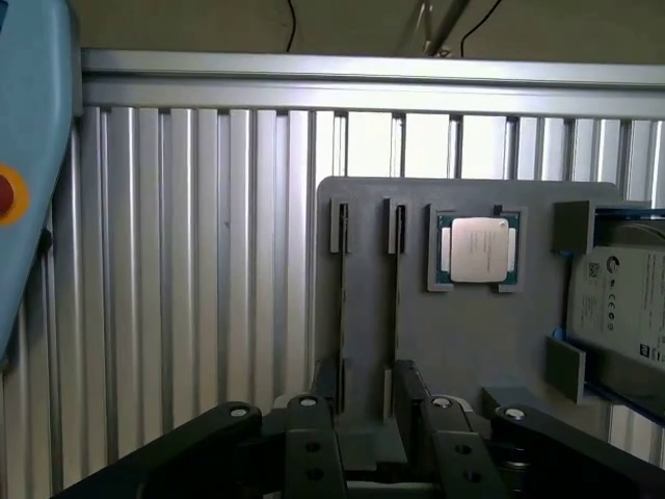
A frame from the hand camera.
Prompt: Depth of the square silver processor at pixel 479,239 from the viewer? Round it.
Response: About 10in.

